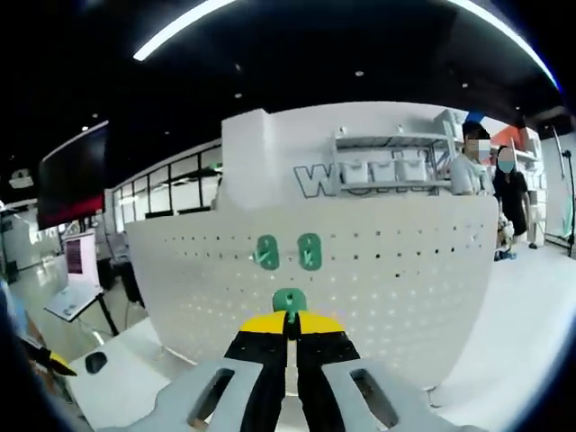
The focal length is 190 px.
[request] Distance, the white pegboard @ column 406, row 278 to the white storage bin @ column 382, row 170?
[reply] 1985 mm
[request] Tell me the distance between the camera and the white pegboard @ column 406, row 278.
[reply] 191 mm
